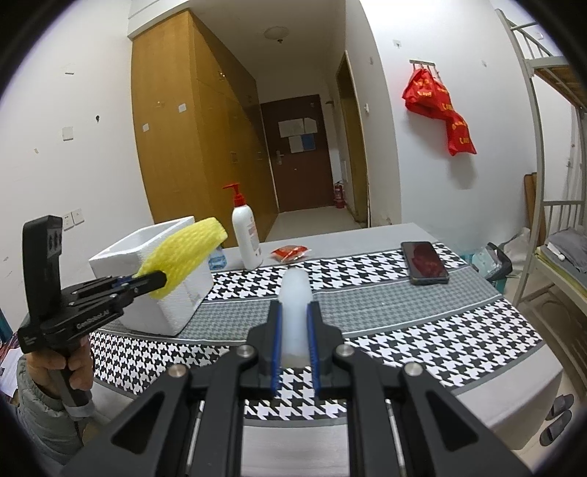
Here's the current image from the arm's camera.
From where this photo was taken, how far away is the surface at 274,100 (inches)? I'd say 129.3 in.
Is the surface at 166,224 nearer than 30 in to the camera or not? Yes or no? Yes.
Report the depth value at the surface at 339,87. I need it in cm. Maybe 227.0 cm.
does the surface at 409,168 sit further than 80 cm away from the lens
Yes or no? Yes.
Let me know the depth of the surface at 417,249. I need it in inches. 17.3 in, roughly.
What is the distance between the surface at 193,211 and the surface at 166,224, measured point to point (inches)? My estimate is 49.3 in.
